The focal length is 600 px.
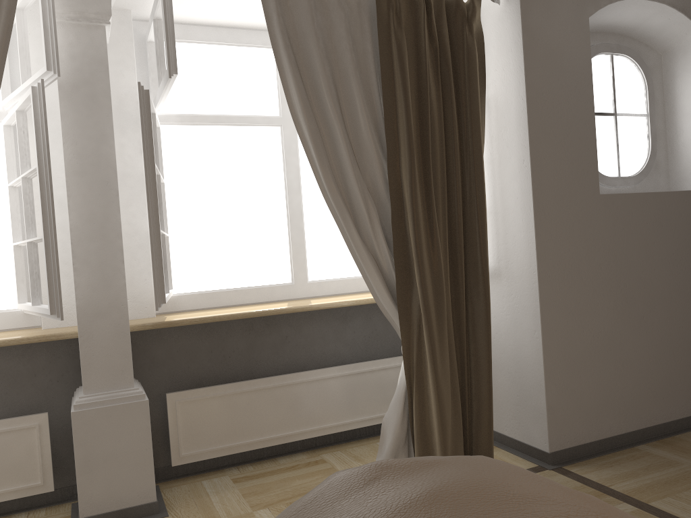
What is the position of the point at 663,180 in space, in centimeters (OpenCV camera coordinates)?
(182, -45, 343)

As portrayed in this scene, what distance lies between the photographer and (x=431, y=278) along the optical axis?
2587mm

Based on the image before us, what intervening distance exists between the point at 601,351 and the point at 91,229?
2.40 meters

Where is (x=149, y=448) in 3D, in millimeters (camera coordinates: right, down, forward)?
(-828, 800, 2529)

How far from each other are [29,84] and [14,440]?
1.52 m

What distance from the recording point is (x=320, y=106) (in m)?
2.55

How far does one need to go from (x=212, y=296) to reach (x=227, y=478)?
0.91 metres

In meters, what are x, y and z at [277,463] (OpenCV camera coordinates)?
(-0.35, 1.04, 3.06)

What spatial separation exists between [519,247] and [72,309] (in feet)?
6.96

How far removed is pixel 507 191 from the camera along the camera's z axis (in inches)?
114

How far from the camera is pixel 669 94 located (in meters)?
3.41

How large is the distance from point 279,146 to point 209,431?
157cm

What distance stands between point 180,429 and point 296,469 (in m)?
0.60

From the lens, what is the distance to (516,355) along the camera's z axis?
293cm

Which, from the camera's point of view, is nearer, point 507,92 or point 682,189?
point 507,92

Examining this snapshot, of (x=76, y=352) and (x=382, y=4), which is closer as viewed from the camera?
(x=382, y=4)

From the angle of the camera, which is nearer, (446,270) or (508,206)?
(446,270)

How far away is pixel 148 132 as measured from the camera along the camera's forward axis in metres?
2.41

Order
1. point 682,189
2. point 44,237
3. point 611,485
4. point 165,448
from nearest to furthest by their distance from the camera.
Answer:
point 44,237 < point 611,485 < point 165,448 < point 682,189

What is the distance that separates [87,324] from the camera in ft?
8.14

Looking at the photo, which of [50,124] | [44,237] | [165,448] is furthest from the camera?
[165,448]

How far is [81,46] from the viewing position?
8.14 feet

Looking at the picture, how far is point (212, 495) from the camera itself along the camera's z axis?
8.88ft
